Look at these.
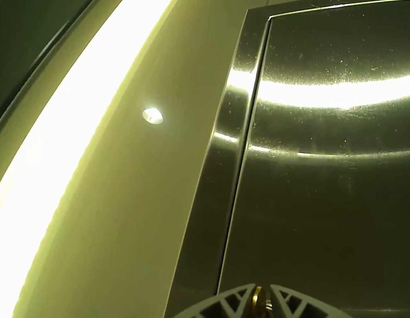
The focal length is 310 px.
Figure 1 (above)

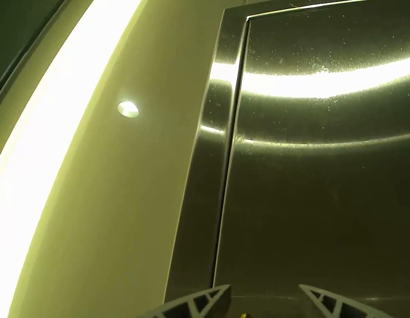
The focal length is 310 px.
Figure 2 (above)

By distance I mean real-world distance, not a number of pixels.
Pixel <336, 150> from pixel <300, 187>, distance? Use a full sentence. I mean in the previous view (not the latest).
Measured in 3D, the distance from pixel <336, 150> to pixel <300, 187> is 3.0 centimeters.

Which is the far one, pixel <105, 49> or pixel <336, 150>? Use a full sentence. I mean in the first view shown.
For pixel <105, 49> versus pixel <336, 150>, the deeper object is pixel <105, 49>.

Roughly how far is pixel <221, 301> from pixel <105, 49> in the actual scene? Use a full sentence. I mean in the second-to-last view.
The direct distance between pixel <221, 301> and pixel <105, 49> works out to 31.7 centimeters.

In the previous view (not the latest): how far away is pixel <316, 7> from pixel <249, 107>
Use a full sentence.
The direct distance between pixel <249, 107> and pixel <316, 7> works out to 12.6 centimeters.

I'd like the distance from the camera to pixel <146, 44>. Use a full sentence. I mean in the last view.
The distance between the lens and pixel <146, 44> is 31.8 centimeters.

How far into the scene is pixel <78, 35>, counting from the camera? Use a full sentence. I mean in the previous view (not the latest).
Pixel <78, 35> appears at a camera distance of 31.8 centimeters.

